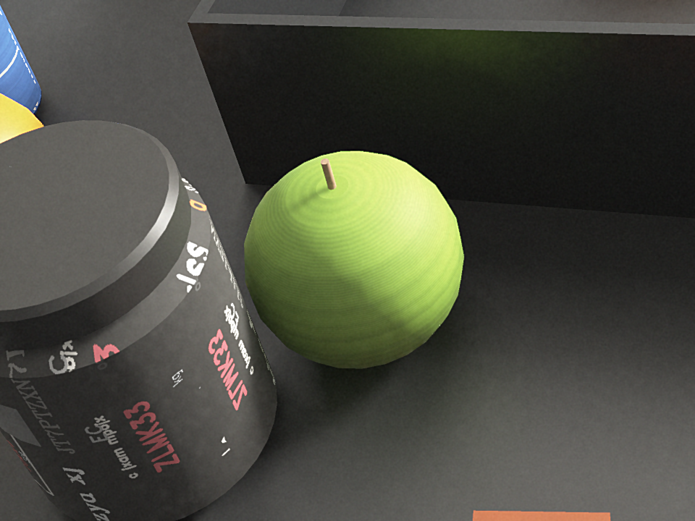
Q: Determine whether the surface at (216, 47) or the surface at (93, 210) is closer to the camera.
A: The surface at (93, 210) is closer to the camera.
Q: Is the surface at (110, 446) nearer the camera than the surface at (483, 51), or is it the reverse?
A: It looks like the surface at (110, 446) is nearer.
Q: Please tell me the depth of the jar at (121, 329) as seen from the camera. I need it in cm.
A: The camera is 30.2 cm from the jar at (121, 329).
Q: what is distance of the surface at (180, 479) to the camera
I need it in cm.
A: Roughly 34.1 cm from the viewpoint.
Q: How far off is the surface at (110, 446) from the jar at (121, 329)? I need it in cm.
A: Estimated: 3.9 cm.
